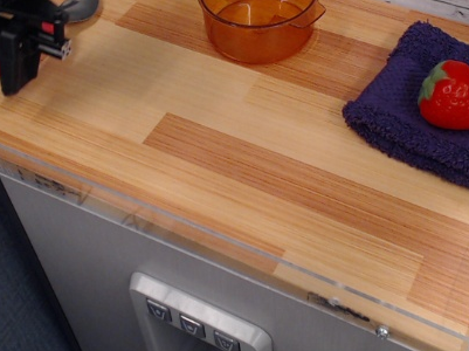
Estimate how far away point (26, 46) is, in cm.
43.4
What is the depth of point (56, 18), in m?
0.417
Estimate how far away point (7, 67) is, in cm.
43.7
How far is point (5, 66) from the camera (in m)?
0.437
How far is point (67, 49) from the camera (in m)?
0.435
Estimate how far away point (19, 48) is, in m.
0.428
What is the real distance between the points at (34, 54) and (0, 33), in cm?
3.3
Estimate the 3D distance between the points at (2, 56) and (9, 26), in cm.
2.0
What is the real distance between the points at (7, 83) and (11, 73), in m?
0.011
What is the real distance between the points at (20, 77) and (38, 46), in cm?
2.8
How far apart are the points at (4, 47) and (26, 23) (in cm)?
2.0
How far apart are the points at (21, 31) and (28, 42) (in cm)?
1.0
